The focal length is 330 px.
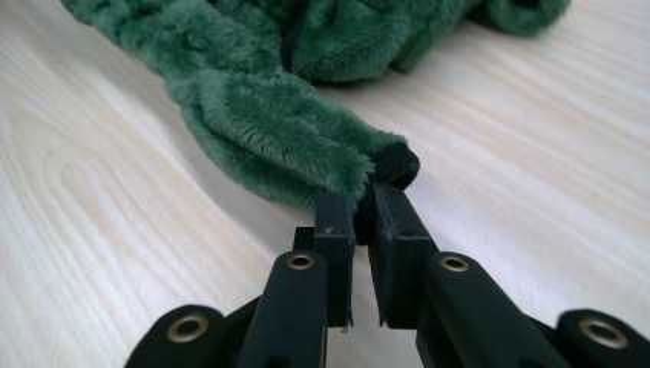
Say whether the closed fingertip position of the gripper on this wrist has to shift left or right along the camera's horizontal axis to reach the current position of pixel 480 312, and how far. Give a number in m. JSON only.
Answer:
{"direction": "right", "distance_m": 0.017}

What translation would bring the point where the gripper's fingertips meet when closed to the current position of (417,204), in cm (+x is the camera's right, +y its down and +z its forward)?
(3.0, 0.2, 2.8)

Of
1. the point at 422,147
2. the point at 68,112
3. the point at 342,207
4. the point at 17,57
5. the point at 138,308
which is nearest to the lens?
the point at 342,207

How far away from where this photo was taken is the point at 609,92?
160mm

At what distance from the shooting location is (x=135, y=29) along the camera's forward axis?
0.147 meters

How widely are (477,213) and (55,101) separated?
219 millimetres

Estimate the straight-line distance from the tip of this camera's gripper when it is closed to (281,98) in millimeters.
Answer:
42

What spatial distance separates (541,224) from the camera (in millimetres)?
133

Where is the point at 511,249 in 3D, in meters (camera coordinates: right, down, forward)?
(0.073, 0.025, 0.129)

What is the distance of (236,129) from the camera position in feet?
0.338

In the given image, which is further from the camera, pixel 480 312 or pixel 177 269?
pixel 177 269

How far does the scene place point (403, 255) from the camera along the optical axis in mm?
71

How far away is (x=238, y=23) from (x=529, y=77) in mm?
144

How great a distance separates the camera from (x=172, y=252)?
136mm

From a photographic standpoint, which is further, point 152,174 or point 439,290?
point 152,174

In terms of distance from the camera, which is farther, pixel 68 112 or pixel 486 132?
pixel 68 112

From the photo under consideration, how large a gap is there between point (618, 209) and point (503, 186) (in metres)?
0.044

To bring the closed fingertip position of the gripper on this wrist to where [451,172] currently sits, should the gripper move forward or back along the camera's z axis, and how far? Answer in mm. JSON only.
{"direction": "forward", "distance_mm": 33}

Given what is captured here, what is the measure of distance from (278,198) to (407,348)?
0.225ft

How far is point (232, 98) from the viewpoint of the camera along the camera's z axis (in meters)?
0.107

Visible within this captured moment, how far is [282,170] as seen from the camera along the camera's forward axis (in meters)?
0.108

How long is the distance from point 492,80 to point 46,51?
25.5 centimetres

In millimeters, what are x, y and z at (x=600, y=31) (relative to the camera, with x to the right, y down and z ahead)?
(149, -82, 179)

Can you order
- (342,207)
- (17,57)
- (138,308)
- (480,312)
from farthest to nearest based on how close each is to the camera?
(17,57) > (138,308) > (342,207) > (480,312)

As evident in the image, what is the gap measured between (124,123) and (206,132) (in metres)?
0.080

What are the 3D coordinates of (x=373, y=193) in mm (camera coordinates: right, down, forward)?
(13, 3, 91)

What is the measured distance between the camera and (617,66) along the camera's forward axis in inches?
6.59
